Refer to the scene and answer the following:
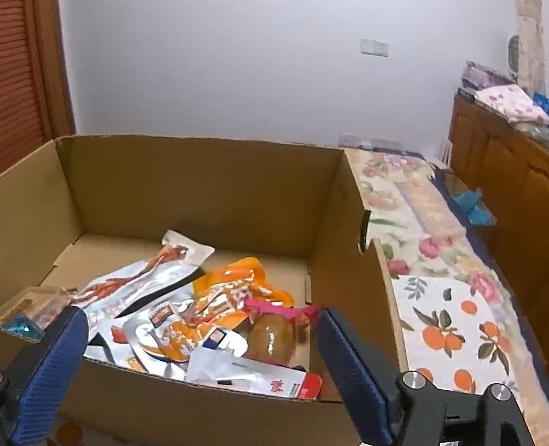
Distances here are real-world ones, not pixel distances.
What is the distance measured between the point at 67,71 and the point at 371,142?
207.6cm

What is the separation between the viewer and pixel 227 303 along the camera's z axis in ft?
0.921

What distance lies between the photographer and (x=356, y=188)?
0.241 meters

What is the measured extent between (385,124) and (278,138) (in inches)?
27.68

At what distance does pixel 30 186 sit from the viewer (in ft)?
0.874

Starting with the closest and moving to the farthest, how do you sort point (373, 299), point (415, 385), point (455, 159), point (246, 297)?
point (415, 385), point (373, 299), point (246, 297), point (455, 159)

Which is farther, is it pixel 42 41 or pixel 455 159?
pixel 455 159

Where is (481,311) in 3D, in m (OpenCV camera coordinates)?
(0.228, 0.093, 0.305)

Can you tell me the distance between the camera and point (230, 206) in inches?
13.24

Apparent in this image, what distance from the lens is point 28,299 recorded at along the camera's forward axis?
0.760ft

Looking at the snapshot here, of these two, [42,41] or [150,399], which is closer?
[150,399]

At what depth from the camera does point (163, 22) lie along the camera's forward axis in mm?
1661

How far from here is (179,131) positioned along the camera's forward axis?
2057mm

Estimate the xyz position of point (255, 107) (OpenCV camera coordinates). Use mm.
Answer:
(-101, -701, 1979)

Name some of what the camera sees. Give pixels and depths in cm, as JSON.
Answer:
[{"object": "white-and-red packet", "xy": [265, 381], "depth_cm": 21.4}, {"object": "blue wrapper", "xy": [25, 326], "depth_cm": 17.9}, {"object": "white chicken-foot pack", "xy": [145, 277], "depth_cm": 28.8}, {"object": "orange pack", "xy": [238, 283], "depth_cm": 29.5}, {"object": "open cardboard box", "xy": [210, 419], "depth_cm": 12.2}, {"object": "pink-tied brown pouch", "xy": [270, 335], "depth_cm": 23.7}]

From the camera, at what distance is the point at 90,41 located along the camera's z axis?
1687 mm

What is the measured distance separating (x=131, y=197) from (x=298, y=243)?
0.185 metres

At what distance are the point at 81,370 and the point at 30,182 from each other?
0.246 metres
